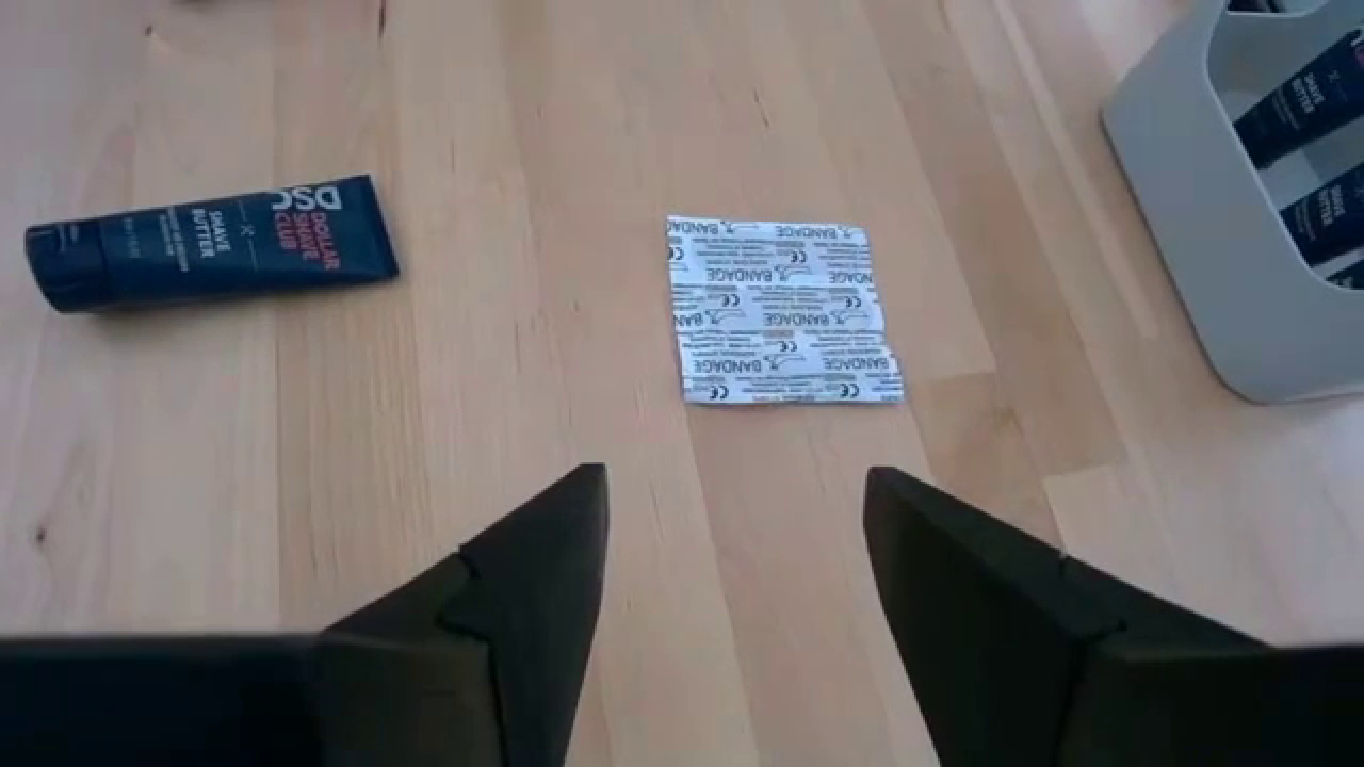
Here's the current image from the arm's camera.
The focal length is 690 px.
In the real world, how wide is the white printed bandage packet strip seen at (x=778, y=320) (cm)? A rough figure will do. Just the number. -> 9
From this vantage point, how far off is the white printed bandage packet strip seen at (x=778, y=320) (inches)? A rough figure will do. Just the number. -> 11
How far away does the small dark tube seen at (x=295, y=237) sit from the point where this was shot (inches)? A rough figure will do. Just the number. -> 10
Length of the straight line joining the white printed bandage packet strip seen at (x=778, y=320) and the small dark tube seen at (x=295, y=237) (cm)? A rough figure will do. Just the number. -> 18
